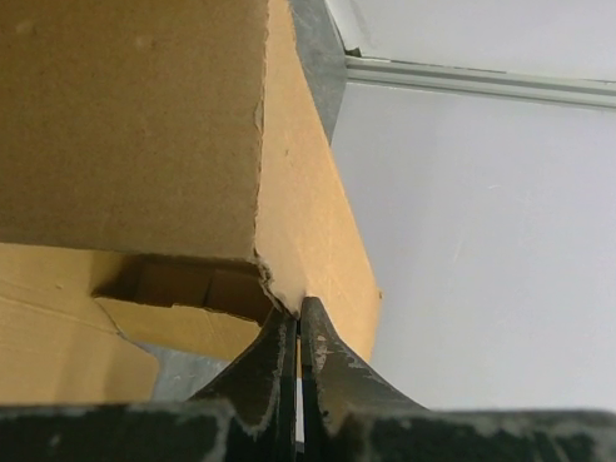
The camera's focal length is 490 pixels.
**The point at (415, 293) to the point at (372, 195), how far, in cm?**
16.7 cm.

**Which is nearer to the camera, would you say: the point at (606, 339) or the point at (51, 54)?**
The point at (51, 54).

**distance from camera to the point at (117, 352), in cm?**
36.2 cm.

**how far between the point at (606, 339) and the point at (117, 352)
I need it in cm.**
62.4 cm.

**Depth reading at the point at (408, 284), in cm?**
73.6 cm.

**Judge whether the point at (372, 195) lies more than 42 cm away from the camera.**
Yes.

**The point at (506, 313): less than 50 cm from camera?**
No.

